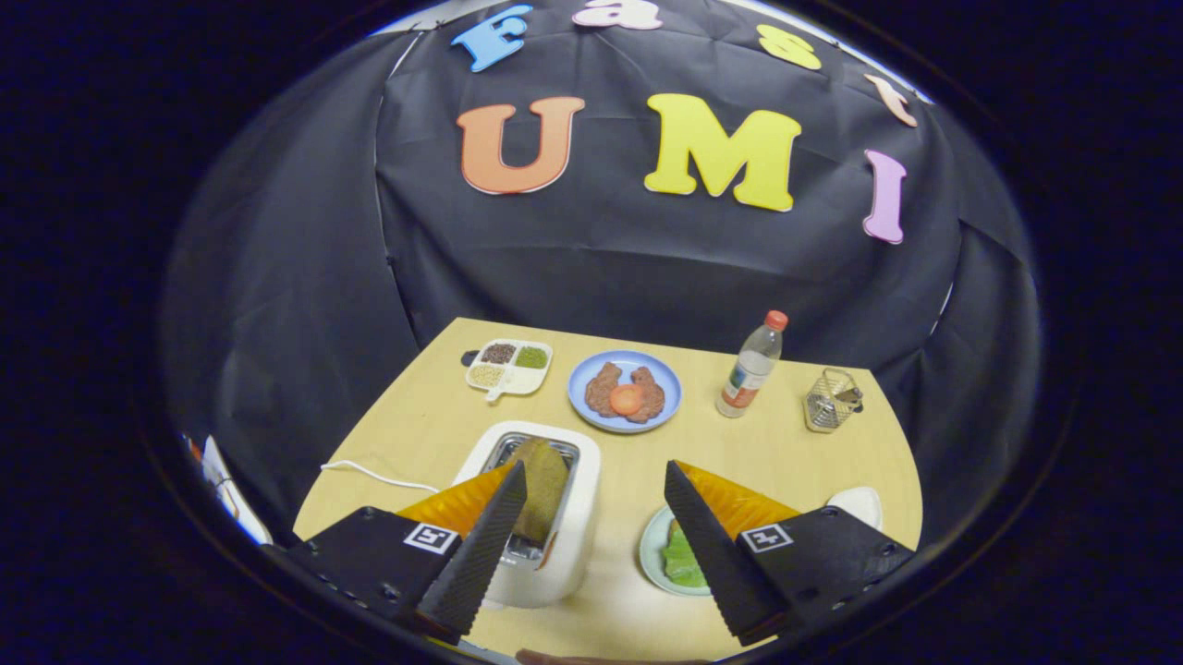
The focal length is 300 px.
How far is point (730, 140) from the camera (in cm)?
45.2
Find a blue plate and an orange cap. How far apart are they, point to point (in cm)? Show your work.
Blue plate: at (626, 358), depth ≈ 58.2 cm
Orange cap: at (774, 320), depth ≈ 36.4 cm
Gap in the image plane ≈ 20.5 cm
Depth gap = 58.2 - 36.4 = 21.8 cm
Straight-line distance = √(gap in the image plane² + depth gap²) = √(20.5² + 21.8²) = 29.9 cm
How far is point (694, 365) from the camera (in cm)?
60.2
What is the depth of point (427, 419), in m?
0.429
